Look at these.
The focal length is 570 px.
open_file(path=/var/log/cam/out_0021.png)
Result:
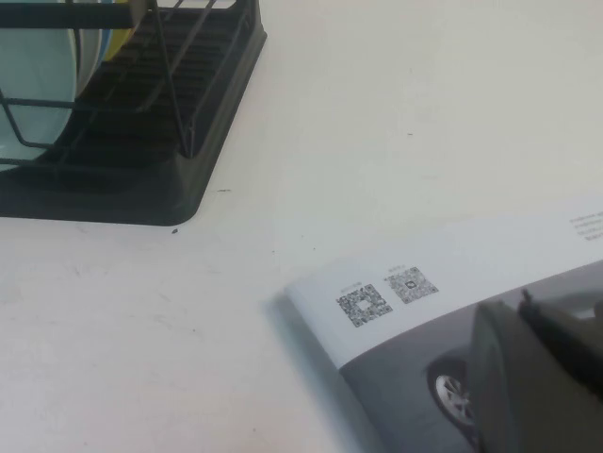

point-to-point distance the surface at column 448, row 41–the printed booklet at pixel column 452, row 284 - 351 mm
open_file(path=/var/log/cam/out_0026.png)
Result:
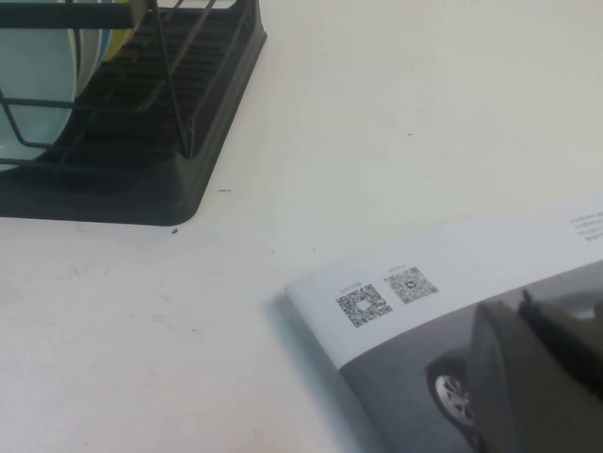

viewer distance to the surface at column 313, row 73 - 509 mm
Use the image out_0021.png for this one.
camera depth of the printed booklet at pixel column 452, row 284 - 277 mm
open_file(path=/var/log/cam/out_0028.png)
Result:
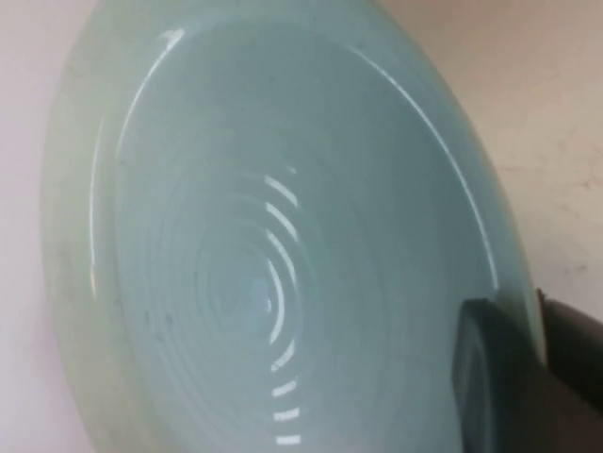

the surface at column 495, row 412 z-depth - 71 mm
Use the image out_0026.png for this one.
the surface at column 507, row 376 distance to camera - 81 mm
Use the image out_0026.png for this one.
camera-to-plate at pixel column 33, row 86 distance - 336 mm
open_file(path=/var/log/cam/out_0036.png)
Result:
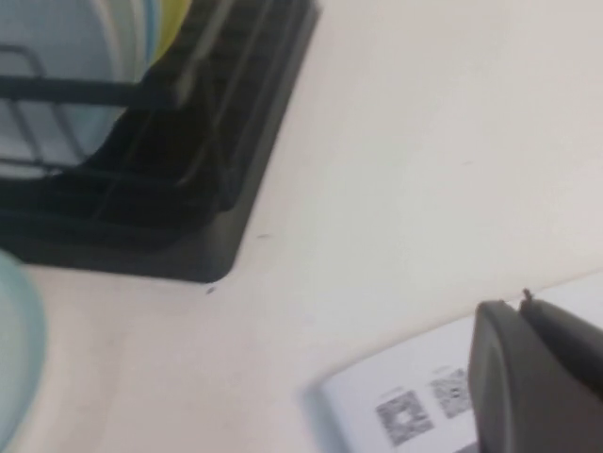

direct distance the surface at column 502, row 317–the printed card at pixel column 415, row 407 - 170 mm
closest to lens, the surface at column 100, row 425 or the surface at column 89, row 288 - the surface at column 100, row 425
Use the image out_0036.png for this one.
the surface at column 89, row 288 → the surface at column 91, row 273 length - 11 mm
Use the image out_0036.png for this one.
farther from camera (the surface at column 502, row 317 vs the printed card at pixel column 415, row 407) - the printed card at pixel column 415, row 407
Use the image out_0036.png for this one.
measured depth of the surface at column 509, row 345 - 91 mm
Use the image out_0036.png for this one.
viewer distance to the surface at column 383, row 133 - 419 mm
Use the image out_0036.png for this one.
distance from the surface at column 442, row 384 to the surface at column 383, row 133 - 210 mm
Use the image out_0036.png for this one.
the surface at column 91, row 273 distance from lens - 349 mm
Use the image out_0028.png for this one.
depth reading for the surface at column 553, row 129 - 164 mm
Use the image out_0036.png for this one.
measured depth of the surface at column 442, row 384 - 266 mm
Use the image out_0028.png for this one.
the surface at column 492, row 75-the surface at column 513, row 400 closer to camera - the surface at column 513, row 400
